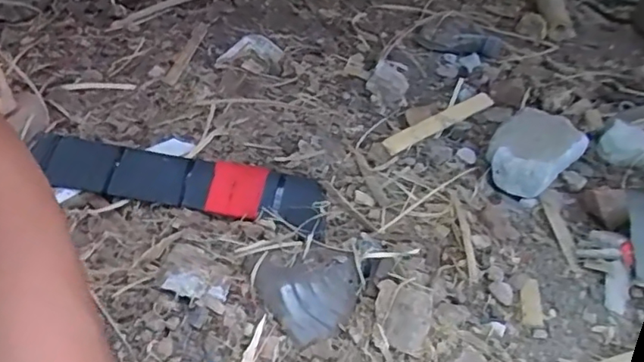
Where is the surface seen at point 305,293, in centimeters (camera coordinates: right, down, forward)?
(-1.4, 9.4, 49.0)

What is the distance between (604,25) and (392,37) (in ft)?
1.22

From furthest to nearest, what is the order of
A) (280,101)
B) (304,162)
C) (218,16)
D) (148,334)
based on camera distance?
(218,16), (280,101), (304,162), (148,334)

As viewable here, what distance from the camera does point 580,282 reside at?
0.55m

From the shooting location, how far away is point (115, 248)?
532 mm

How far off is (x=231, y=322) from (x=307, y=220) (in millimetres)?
124

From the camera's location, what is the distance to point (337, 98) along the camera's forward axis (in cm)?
75.5

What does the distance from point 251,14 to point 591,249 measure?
0.59 m

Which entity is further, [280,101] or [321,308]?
[280,101]

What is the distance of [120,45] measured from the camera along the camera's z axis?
80.5 centimetres

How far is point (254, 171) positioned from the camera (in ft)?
1.87

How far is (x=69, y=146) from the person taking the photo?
1.952ft

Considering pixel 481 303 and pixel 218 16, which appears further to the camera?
pixel 218 16

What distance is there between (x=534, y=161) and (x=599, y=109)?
190 mm

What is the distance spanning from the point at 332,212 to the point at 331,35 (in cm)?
37.1

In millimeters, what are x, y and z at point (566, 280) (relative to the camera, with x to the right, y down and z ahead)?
(228, 93, 549)

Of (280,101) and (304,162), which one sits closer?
(304,162)

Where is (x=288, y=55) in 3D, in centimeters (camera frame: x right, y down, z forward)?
(-4.6, -17.2, 80.8)

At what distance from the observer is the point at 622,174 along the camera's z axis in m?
0.68

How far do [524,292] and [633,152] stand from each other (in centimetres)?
26.4

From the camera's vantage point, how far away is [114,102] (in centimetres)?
70.6

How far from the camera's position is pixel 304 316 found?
0.48m

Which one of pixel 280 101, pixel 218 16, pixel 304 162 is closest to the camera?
pixel 304 162
